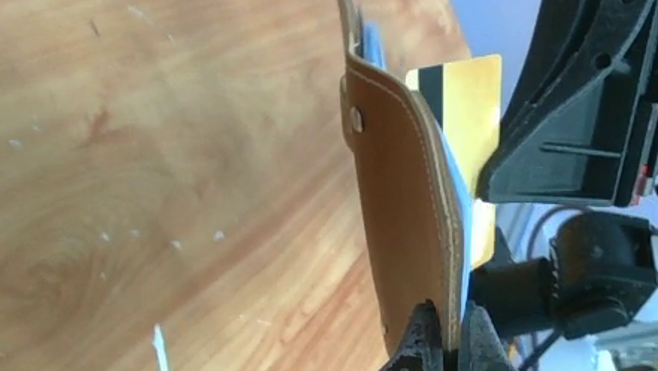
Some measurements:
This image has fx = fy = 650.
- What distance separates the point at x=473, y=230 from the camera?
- approx. 249 mm
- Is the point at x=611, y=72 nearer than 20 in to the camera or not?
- yes
